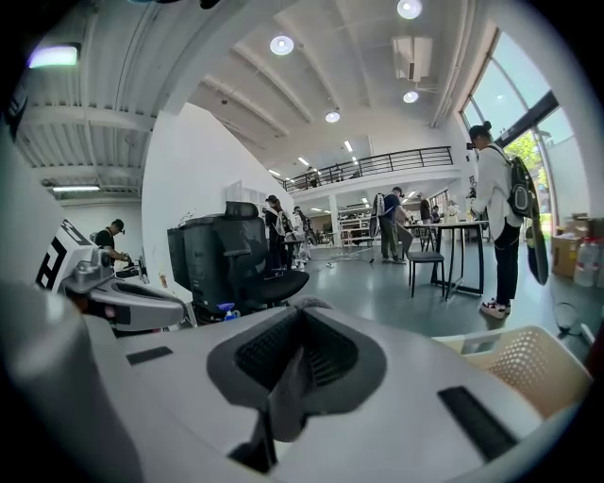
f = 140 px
Where along the depth axis is the surface at (344, 146), counting from the camera in metres? Number only.
Answer:
5.61
what is distance of the surface at (384, 223) to the camera
(in metres) Number only.
Answer:
2.48
How far off is the surface at (205, 174) from whoever took this picture in metres? Number only.
Answer:
2.15
Find the distance between the surface at (327, 132) and the camera. (in metres) Number only.
Answer:
5.42
Based on this photo, what's the distance between the surface at (338, 115) and the surface at (384, 223) in metres? Number only.
Answer:
4.28
How far does the surface at (213, 203) lie from the point of view of this shot in metres? Number only.
Answer:
2.33
